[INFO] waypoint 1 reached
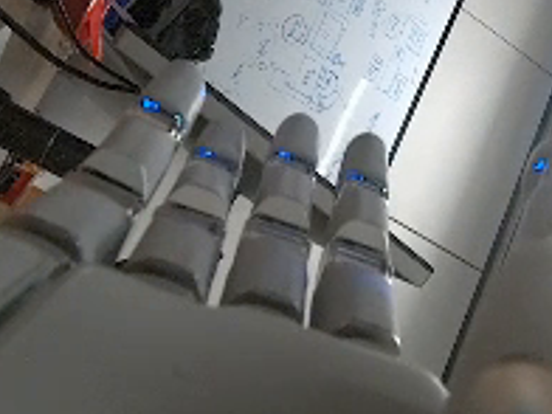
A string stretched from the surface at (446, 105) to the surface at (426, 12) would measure 0.4 metres.
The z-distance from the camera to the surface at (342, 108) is 2.1 metres.
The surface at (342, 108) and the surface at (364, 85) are 0.1 metres apart.
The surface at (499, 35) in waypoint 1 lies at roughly 2.4 metres from the camera.
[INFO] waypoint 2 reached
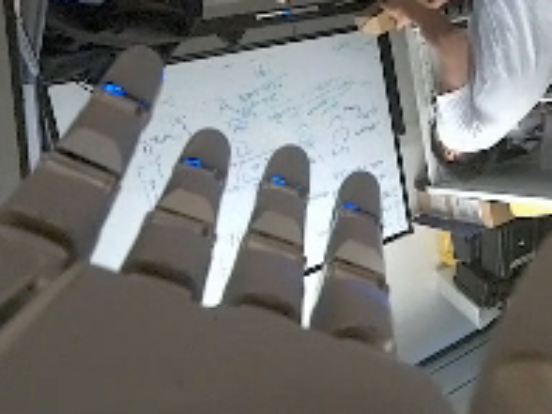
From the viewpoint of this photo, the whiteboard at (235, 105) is 2.0 metres away.
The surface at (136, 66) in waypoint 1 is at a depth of 0.6 metres.
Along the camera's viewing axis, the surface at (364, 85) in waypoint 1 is 2.1 metres out.
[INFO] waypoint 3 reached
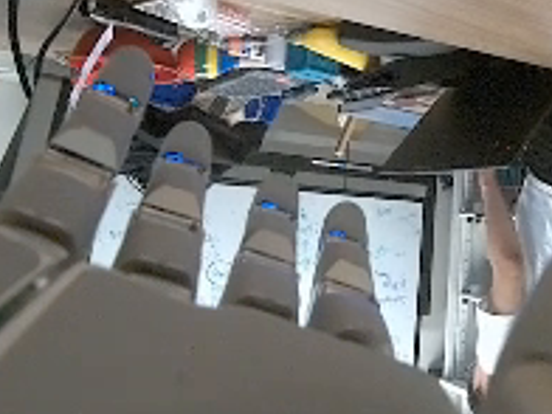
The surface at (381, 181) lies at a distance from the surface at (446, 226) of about 0.3 metres.
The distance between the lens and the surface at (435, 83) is 0.8 metres.
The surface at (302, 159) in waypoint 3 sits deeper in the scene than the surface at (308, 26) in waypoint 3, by 1.3 metres.
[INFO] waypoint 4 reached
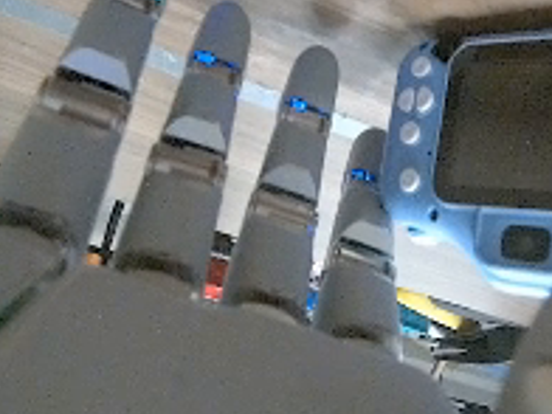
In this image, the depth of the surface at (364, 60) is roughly 0.2 metres.
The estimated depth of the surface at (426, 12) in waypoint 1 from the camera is 2.1 metres.
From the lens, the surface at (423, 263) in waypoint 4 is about 0.4 metres away.
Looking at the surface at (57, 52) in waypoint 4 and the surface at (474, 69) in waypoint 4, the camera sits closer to the surface at (474, 69) in waypoint 4.
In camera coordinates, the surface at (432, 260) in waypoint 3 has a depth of 2.2 metres.
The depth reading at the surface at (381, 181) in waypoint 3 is 2.1 metres.
